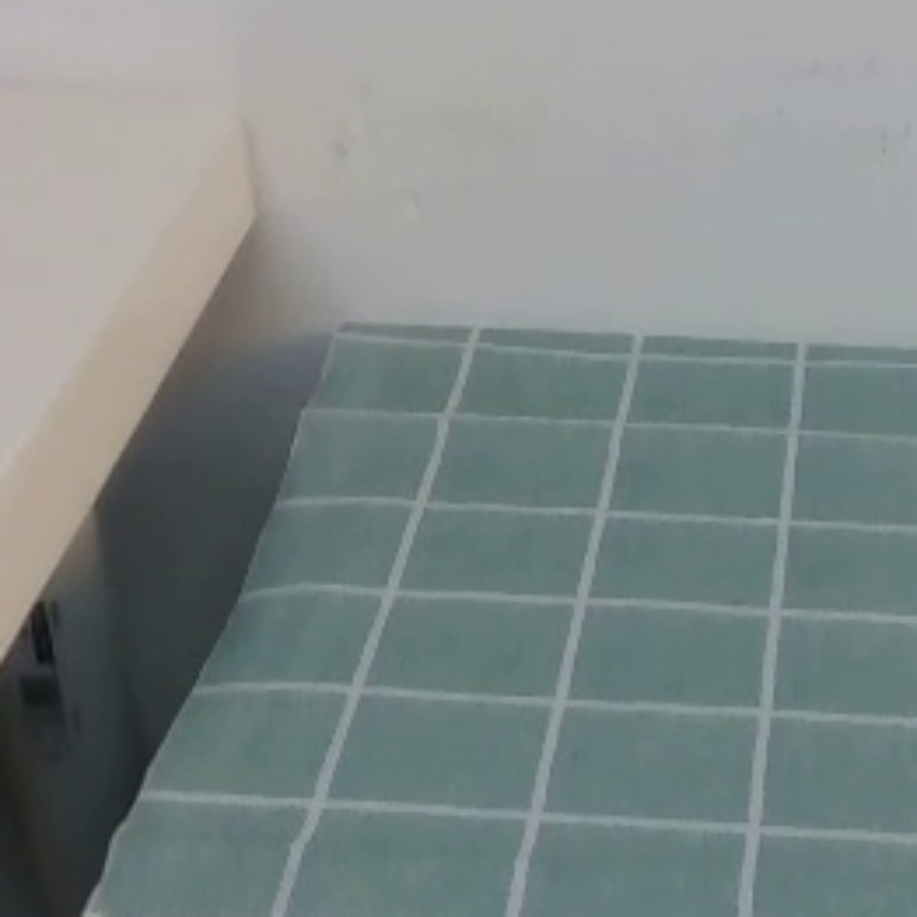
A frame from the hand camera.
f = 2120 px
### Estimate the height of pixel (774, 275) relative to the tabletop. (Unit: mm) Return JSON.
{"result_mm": 19}

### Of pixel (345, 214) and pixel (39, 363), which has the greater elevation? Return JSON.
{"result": "pixel (39, 363)"}

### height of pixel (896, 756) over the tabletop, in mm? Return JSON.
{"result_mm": 0}

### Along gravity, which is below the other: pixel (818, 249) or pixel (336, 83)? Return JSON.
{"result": "pixel (818, 249)"}

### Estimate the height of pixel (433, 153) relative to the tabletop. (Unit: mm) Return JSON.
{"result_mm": 49}

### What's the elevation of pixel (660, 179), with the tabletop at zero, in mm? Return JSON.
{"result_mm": 45}

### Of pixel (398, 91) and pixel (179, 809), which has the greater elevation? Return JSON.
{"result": "pixel (398, 91)"}

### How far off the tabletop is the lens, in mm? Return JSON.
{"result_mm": 302}

